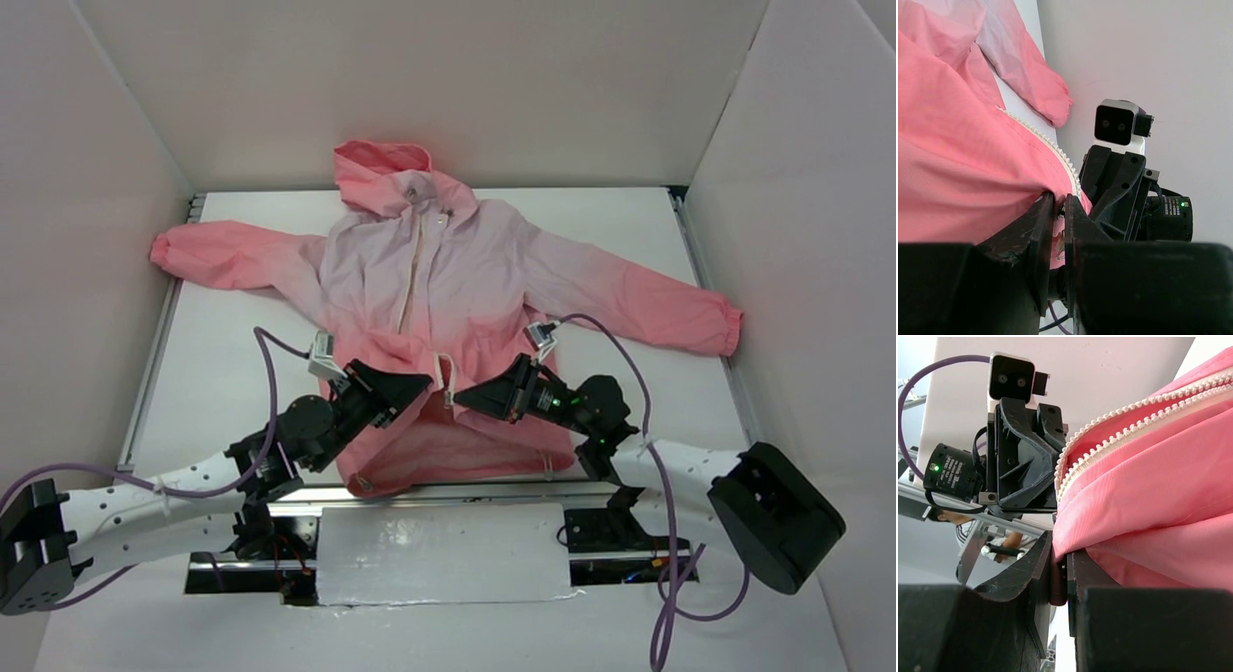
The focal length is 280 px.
nearest to cam (pixel (1156,102)|the zipper teeth @ (1050,147)) ... the zipper teeth @ (1050,147)
pixel (1053,98) observed depth ... 0.70 m
pixel (1217,53) → the zipper teeth @ (1050,147) length ... 0.67 m
depth at pixel (972,11) ... 0.36 m
